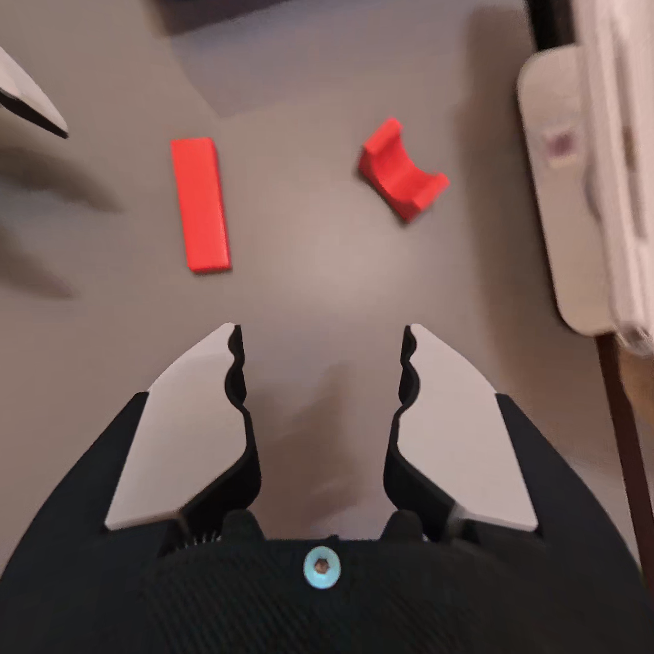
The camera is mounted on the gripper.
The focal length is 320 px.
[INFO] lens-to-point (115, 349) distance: 24.6 centimetres.
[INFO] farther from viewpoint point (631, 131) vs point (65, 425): Point (65, 425).
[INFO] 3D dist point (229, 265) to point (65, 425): 17.9 centimetres.
